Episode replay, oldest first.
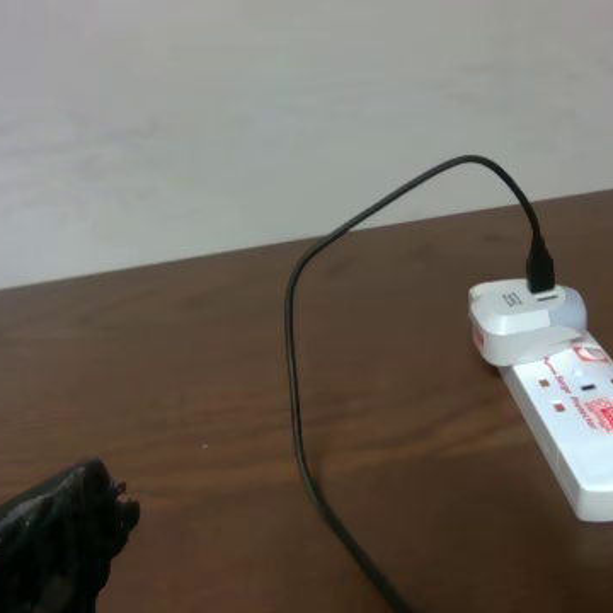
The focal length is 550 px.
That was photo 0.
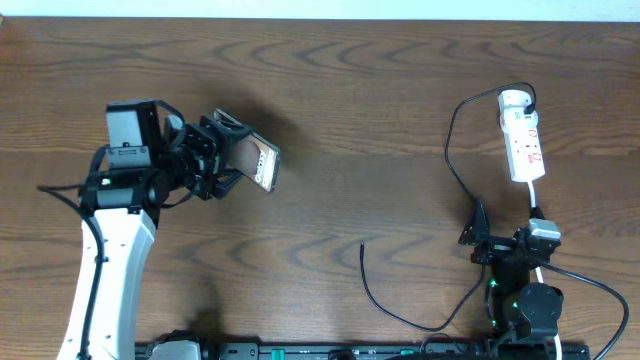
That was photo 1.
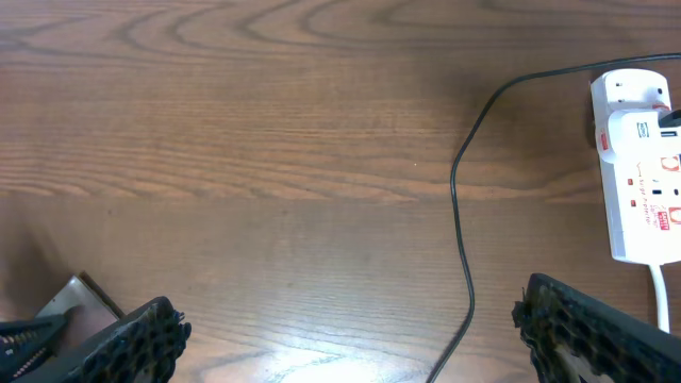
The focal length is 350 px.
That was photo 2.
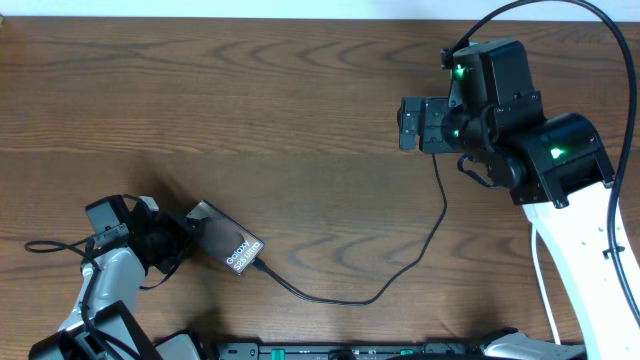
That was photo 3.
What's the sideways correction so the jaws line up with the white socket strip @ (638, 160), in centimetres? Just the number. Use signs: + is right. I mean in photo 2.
+29.4
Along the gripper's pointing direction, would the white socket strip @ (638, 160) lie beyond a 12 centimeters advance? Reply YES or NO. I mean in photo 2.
YES
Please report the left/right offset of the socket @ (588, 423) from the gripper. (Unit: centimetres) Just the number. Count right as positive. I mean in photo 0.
+11.0
